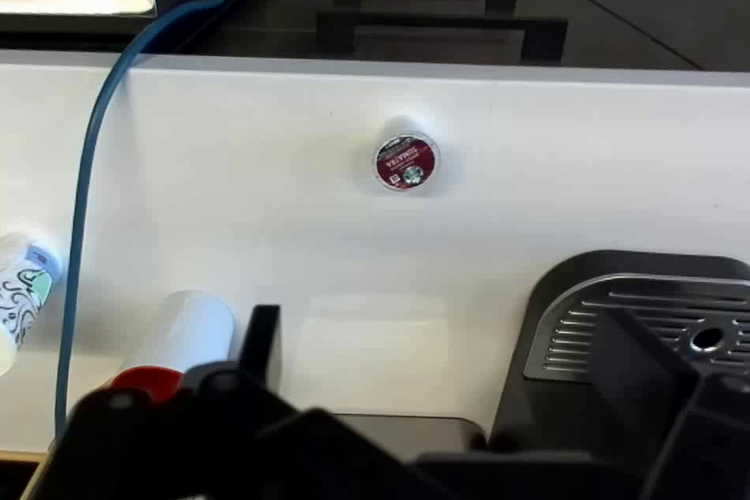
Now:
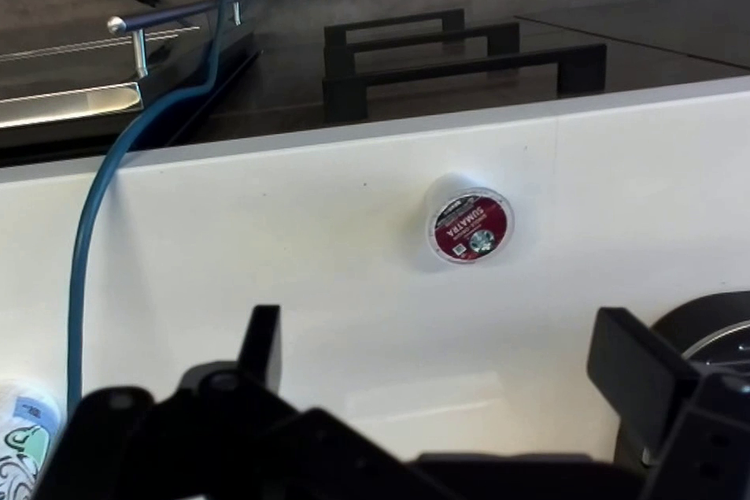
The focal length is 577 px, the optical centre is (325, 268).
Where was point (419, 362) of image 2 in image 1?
[359, 268]
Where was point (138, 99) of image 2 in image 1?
[152, 6]
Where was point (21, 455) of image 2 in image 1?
[29, 289]
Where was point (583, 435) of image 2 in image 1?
[485, 353]
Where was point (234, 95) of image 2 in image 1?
[246, 7]
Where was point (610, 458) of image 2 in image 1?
[505, 371]
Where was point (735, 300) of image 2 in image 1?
[620, 257]
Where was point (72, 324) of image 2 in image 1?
[79, 191]
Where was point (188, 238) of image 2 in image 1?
[181, 136]
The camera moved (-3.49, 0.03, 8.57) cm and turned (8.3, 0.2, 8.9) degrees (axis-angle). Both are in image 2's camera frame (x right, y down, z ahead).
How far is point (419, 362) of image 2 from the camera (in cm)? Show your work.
Match in image 1: (359, 268)
Lens distortion: small
With the camera's turn undone = (359, 268) rotated by (-8.3, -0.2, -8.9) degrees = (363, 347)
Shift in x = 363 - 419 = -56 px
Pixels from centre = 363 - 325 = 38 px
Depth = (focal length × move right - pixels from centre × move ahead) / shift = (577 × (-3.49) - 38 × 8.57) / (-56) = (-2013.73 - 325.66) / (-56) = -2339.39 / (-56) = 41.8 cm
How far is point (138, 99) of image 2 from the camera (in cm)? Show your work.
Match in image 1: (152, 6)
Lens distortion: small
With the camera's turn undone = (152, 6) rotated by (-8.3, -0.2, -8.9) degrees = (128, 129)
Shift in y = 129 - 99 = 30 px
Pixels from centre = 129 - 268 = -139 px
Depth = (focal length × move down - pixels from centre × move ahead) / shift = (577 × 0.03 - (-139) × 8.57) / 30 = (17.31 - (-1191.23)) / 30 = 1208.54 / 30 = 40.3 cm
